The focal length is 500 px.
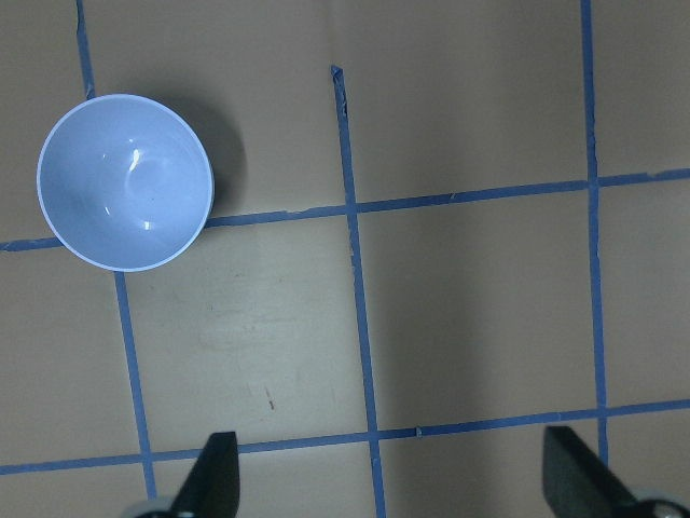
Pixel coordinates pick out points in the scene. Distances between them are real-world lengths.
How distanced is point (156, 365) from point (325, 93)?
12.74 inches

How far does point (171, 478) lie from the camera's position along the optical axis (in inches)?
20.90

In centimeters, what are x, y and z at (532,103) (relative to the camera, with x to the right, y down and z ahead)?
(18.0, -15.4, 48.8)

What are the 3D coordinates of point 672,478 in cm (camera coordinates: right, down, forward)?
(34.6, 23.2, 53.0)

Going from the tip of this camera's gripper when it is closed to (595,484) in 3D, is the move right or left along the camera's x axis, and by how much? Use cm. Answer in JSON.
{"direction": "right", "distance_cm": 4.5}

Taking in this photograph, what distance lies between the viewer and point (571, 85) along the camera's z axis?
48.6 centimetres

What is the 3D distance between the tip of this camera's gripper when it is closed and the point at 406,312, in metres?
0.354

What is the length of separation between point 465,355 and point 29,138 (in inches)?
19.14

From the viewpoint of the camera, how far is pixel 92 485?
531mm

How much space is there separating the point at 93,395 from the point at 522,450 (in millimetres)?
454

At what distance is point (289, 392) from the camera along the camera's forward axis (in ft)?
1.708

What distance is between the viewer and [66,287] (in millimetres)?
507

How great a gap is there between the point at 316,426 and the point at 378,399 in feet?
0.235

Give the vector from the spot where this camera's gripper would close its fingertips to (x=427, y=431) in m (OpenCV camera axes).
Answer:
(0.071, 0.121, 0.365)

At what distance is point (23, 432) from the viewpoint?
524 millimetres

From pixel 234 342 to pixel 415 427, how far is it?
0.685ft

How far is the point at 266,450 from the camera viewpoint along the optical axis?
528 millimetres

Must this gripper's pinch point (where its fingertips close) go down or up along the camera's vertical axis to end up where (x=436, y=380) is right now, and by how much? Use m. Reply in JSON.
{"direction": "down", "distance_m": 0.066}

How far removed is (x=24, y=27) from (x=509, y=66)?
469 mm

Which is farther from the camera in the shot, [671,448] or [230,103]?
[671,448]

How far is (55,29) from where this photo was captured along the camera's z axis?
478 millimetres

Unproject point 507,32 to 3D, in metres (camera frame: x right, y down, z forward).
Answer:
(0.153, -0.219, 0.480)

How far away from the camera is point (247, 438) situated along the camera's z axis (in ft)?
1.726
